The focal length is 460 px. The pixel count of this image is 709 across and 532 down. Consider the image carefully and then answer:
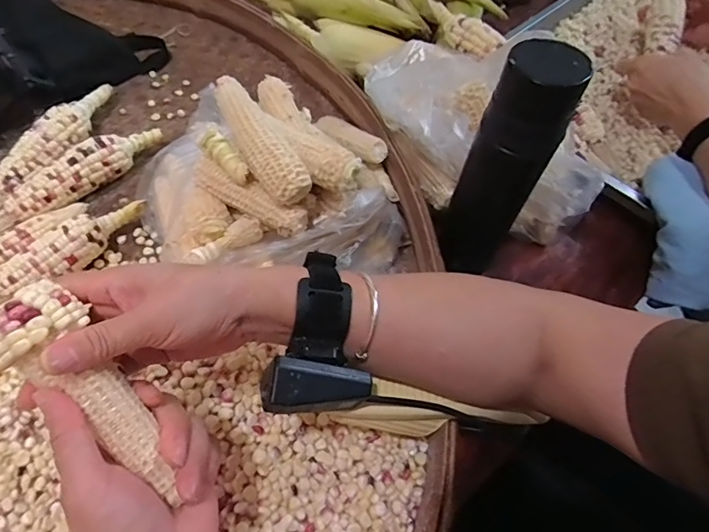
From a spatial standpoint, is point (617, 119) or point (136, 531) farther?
point (617, 119)

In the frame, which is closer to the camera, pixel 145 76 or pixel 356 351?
pixel 356 351

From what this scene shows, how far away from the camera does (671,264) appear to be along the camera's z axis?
0.489 meters

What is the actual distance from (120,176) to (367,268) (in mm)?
325

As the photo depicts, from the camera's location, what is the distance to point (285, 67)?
2.109ft

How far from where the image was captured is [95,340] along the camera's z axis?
0.244 meters

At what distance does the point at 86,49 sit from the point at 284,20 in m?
0.284

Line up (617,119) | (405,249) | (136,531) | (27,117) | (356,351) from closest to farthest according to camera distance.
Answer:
(136,531) → (356,351) → (405,249) → (27,117) → (617,119)

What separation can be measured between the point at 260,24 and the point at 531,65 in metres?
0.427

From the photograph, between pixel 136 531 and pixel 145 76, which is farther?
pixel 145 76

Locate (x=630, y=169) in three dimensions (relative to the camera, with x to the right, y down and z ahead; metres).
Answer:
(0.362, -0.128, 0.622)

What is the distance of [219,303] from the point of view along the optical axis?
0.273 m

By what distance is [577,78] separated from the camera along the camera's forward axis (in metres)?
0.321

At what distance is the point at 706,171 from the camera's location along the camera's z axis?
54.1cm

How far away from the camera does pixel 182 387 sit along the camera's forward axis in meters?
0.388

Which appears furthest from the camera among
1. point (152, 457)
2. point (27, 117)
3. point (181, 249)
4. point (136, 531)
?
point (27, 117)

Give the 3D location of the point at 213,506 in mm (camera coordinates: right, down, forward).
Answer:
(-86, 147, 280)

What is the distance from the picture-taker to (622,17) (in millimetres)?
840

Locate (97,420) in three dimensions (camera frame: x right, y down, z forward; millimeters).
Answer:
(-145, 87, 253)

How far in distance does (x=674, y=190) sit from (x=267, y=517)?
517 millimetres

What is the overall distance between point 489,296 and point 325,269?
0.388ft

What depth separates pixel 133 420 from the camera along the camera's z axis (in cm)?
26.2

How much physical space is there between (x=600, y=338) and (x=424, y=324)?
4.42 inches
